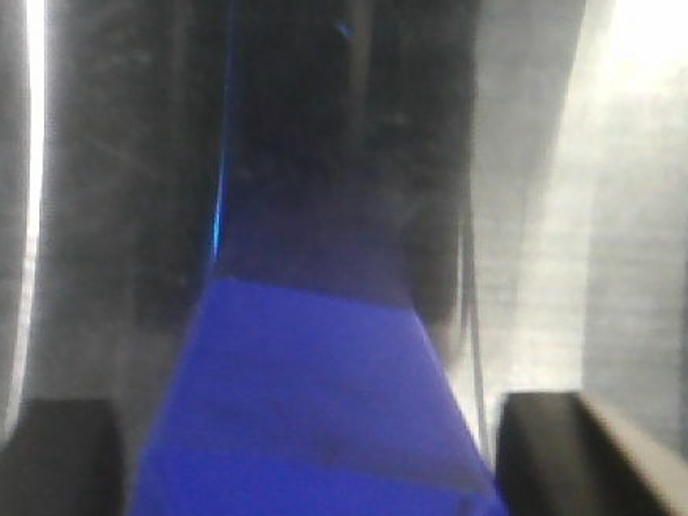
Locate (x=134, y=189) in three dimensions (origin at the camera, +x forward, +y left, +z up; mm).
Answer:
(150, 41, 13)

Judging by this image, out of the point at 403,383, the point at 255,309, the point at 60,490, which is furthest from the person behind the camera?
the point at 255,309

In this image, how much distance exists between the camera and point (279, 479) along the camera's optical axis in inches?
3.51

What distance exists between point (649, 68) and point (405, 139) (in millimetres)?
48

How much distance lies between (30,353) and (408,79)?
0.09 m

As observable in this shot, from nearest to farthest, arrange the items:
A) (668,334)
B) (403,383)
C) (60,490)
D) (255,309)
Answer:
(60,490), (403,383), (255,309), (668,334)

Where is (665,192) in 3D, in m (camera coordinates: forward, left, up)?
(0.158, -0.063, 0.013)

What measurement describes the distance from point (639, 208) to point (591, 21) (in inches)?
1.51

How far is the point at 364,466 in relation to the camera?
0.09 meters

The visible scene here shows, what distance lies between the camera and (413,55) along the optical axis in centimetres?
14.7

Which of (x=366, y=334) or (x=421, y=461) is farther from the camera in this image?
(x=366, y=334)

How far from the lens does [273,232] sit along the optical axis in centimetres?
15.4

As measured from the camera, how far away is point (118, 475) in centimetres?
10.6

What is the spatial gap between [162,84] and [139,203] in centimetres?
2.4

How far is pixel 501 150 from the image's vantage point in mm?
153

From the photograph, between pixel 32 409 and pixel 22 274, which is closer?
pixel 32 409

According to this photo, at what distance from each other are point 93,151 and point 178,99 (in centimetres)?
1.9

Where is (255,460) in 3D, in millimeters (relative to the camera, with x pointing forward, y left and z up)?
(91, 10, -23)

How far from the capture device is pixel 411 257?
15.7 cm

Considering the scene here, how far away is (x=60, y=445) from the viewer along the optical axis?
9.3 centimetres

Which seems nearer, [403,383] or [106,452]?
[106,452]

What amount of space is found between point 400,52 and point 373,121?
1.4cm

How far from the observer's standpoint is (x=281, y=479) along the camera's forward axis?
0.09 meters
